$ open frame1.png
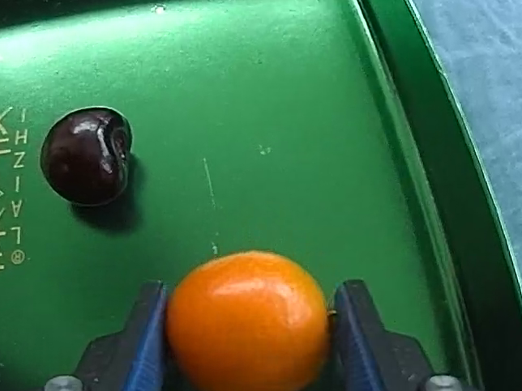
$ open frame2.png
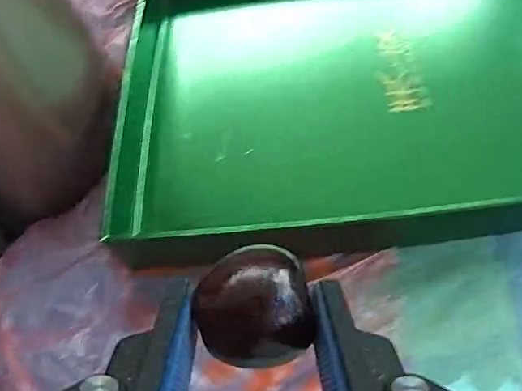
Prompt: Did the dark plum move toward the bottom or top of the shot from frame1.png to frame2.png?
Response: bottom

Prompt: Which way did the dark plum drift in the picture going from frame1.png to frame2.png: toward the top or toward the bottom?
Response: toward the bottom

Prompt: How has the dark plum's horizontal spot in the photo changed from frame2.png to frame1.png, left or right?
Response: left

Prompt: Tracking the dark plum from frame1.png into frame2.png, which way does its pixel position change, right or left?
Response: right

